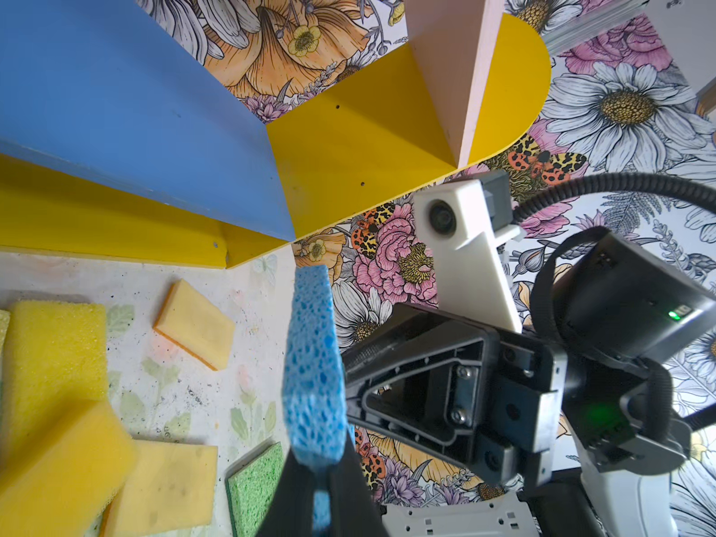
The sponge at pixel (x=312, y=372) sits 7.1 centimeters from the camera.
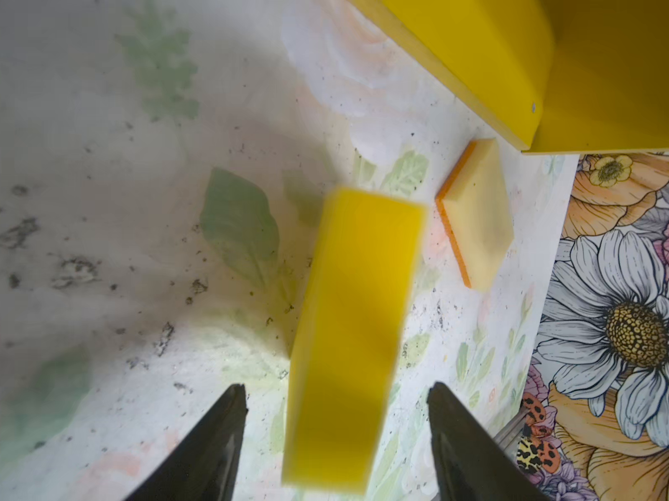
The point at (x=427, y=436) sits 28.9 centimeters from the camera.
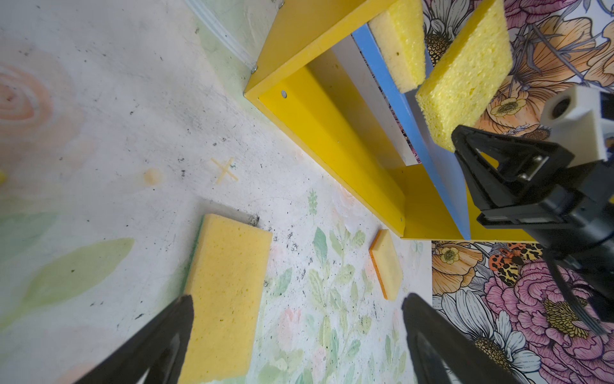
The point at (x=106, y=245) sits 14.6 centimeters from the camera.
